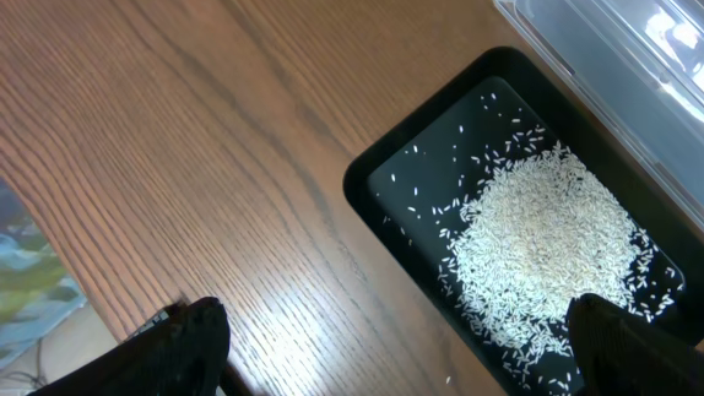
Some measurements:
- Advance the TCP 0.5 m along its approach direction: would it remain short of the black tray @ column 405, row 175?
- No
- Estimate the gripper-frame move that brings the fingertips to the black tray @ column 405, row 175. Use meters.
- 0.009 m to the right, 0.082 m down, 0.243 m forward
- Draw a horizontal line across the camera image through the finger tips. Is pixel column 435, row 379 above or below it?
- Below
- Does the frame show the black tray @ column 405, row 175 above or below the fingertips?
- Above
